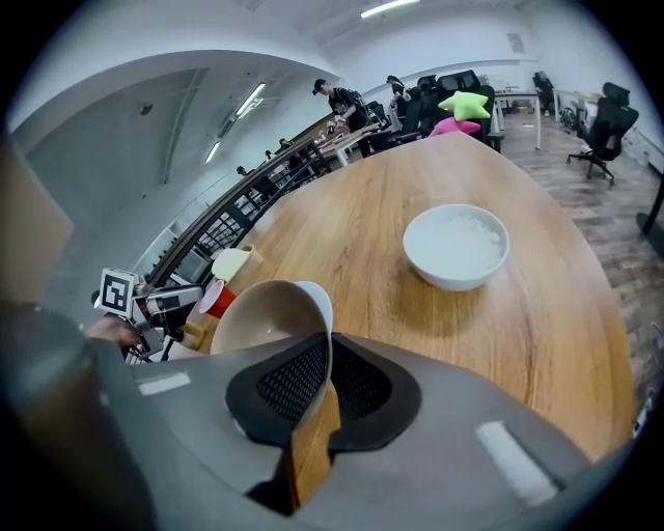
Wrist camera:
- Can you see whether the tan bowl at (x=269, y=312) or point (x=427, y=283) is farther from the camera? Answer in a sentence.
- Given the tan bowl at (x=269, y=312) and point (x=427, y=283), the farther one from the lens is point (x=427, y=283).
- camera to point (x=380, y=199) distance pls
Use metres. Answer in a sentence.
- Measured from the camera, point (x=380, y=199) is 0.328 meters away.
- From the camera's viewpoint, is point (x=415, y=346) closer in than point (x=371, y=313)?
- yes
